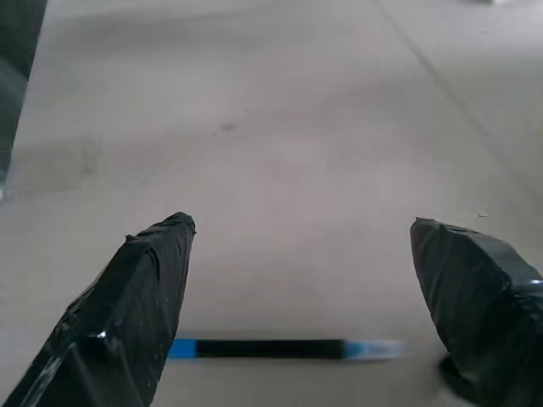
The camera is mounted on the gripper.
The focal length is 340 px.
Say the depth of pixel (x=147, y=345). The depth is 6.7 cm.
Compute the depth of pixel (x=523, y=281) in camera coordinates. It's about 6.1 cm away.
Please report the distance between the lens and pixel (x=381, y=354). About 17.0 cm.
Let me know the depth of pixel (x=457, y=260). Roughly 7.7 cm from the viewpoint.
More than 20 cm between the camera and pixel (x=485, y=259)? No.
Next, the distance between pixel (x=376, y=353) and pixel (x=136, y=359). About 14.2 cm apart.
